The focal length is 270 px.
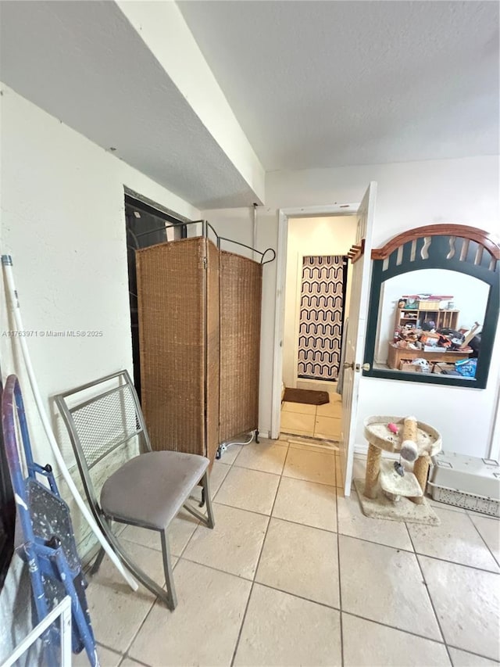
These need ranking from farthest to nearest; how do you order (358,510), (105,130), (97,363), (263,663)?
(358,510) → (97,363) → (105,130) → (263,663)

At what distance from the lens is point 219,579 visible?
50.6 inches

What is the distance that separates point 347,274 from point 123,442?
10.5 feet

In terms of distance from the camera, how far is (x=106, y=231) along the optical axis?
1.43 m

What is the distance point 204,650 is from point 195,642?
0.15 feet

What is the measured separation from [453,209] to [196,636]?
9.41 ft

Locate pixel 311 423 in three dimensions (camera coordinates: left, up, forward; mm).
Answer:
(-661, -968, 2865)

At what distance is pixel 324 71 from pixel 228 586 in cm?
240

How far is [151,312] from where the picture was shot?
66.1 inches

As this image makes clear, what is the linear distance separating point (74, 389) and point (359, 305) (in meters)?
1.67

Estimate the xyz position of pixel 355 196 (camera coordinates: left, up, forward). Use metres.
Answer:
(-0.84, 1.09, 2.12)

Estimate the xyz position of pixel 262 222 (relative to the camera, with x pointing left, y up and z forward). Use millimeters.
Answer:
(-106, 967, 2318)

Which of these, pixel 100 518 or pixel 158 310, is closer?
pixel 100 518

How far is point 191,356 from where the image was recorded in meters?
1.64

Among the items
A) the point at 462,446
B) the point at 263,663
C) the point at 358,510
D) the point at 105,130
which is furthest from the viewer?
the point at 462,446

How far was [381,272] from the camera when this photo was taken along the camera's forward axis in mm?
2121

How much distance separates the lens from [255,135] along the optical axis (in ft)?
5.63

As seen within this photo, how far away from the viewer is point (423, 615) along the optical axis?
1155 mm

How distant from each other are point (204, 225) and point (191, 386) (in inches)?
39.3

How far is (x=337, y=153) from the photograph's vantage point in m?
1.91

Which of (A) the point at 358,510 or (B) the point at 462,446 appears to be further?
(B) the point at 462,446

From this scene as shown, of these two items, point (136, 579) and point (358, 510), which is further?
point (358, 510)

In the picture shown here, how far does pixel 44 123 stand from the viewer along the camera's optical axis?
1071 millimetres
